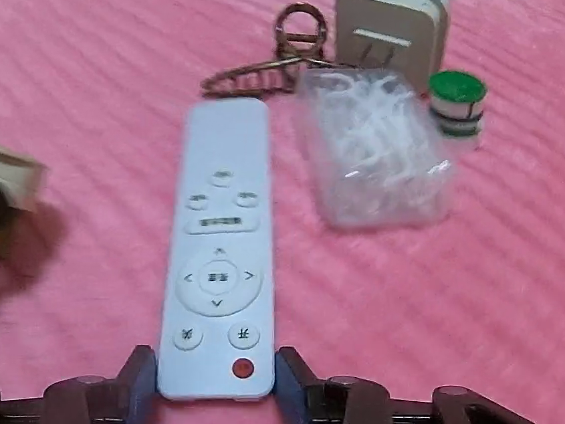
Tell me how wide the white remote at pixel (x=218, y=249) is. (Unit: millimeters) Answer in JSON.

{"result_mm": 37}

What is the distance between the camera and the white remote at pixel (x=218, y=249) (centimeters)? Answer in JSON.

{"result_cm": 17.6}

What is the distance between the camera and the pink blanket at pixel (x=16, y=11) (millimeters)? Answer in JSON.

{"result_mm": 352}

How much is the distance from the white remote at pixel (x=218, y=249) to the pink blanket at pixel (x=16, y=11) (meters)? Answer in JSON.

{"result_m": 0.300}

